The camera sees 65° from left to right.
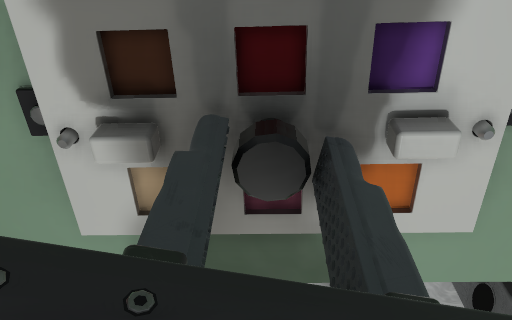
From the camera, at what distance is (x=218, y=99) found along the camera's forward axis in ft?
0.518

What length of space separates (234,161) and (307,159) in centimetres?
2.5

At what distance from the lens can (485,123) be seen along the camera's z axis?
0.519ft

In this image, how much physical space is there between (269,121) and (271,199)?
2.8 cm

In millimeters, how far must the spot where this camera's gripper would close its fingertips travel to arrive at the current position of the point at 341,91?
35

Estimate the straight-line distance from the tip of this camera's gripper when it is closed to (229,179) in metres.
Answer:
0.033

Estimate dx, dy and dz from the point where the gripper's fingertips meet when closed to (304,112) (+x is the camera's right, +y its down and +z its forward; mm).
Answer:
(13, -15, 7)

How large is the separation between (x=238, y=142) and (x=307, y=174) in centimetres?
2.6

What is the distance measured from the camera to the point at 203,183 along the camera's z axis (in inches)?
4.21

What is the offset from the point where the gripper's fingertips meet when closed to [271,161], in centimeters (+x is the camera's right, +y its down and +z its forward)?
(-0.1, 0.4, -1.6)

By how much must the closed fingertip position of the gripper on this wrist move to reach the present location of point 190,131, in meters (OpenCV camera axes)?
(-0.033, -0.008, 0.013)

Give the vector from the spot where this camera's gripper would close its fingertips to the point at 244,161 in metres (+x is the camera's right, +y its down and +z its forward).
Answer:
(-0.010, 0.004, -0.015)

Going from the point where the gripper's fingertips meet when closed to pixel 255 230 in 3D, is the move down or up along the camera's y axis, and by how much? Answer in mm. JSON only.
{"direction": "down", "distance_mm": 37}

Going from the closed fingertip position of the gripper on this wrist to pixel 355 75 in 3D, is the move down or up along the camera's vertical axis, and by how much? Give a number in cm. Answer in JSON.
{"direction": "up", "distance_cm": 2.8}

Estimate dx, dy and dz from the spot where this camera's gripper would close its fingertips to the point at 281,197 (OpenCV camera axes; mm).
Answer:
(3, 17, -8)

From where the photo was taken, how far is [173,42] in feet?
0.482

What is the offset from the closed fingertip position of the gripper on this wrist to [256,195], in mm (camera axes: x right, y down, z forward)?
(-6, 17, -8)

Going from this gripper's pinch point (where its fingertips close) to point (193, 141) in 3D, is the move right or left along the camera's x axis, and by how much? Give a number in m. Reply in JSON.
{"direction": "left", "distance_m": 0.026}

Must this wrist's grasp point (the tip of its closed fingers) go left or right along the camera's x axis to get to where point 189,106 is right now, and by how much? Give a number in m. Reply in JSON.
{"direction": "left", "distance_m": 0.032}

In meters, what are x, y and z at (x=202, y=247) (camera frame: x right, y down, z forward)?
(-0.012, 0.019, 0.088)
